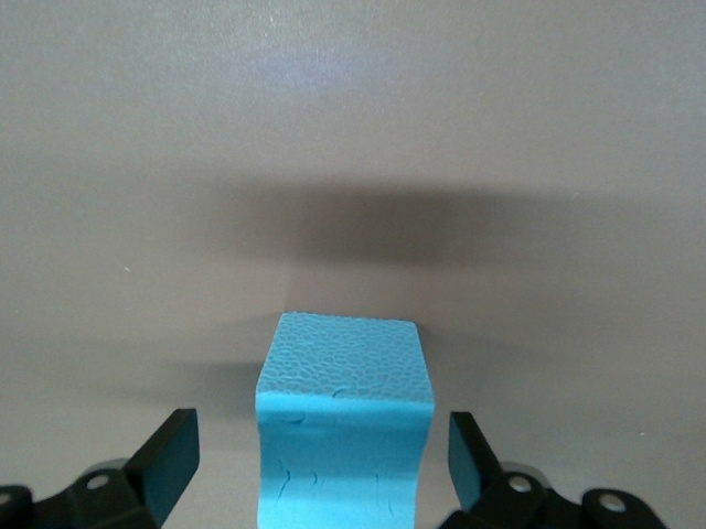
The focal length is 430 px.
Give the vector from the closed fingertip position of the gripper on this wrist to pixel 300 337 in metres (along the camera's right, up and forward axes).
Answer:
(-0.012, 0.031, 0.010)

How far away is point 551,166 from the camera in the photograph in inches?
6.78

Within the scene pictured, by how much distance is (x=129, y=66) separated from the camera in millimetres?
160

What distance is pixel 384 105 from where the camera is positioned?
165 millimetres

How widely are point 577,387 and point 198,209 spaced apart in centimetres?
19.4

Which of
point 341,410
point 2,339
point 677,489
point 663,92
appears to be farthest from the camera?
point 677,489

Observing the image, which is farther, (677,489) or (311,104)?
(677,489)

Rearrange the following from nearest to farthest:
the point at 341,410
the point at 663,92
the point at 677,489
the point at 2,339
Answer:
the point at 341,410 < the point at 663,92 < the point at 2,339 < the point at 677,489

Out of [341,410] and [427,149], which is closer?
[341,410]

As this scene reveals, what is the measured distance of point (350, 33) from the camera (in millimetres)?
157

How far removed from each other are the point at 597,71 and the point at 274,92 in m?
0.12

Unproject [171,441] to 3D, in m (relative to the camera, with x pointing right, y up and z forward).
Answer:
(-0.056, -0.053, 0.128)

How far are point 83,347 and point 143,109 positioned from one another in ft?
0.37

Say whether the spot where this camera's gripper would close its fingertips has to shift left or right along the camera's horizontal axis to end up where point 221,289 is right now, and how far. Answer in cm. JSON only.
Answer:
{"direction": "left", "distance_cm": 4.9}

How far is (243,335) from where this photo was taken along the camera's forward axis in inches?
7.75

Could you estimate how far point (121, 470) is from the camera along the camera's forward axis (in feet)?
0.37

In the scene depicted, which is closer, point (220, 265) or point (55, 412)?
point (220, 265)

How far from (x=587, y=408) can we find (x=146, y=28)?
0.26m

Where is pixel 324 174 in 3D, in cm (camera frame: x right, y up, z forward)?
(-1.2, 3.7, 17.3)

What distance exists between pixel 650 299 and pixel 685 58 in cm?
9.9

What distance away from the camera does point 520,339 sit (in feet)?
0.65

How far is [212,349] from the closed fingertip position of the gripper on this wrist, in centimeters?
6.9

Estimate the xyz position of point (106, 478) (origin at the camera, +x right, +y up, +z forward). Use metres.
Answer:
(-0.063, -0.054, 0.107)

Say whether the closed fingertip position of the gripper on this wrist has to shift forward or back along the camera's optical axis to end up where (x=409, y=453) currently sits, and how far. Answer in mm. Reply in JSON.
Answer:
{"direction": "back", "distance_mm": 19}

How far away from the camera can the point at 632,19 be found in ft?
0.51

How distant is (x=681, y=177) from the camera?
0.17 metres

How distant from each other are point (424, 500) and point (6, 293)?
22.8 centimetres
